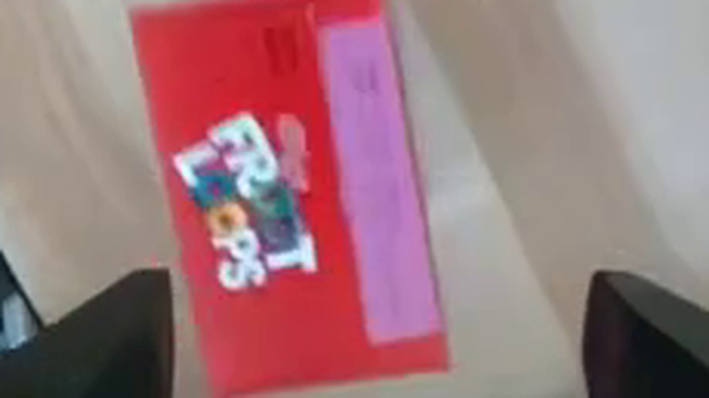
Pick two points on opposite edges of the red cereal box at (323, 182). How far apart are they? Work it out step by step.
True size ≈ 4.2 cm
Edges: (173, 211), (415, 165)
Size in pixels = √((415 - 173)² + (211 - 165)²) = 246 px
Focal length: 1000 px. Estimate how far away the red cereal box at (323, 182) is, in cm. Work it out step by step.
Distance from the camera = focal length × true size / size in pixels = 1000 × 4.2 / 246 = 17.1 cm
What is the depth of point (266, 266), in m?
0.17
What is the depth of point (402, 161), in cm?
16.7
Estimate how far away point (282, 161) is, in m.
0.17
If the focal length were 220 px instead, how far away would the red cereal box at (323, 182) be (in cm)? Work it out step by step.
Distance from the camera = focal length × true size / size in pixels = 220 × 4.2 / 246 = 3.8 cm
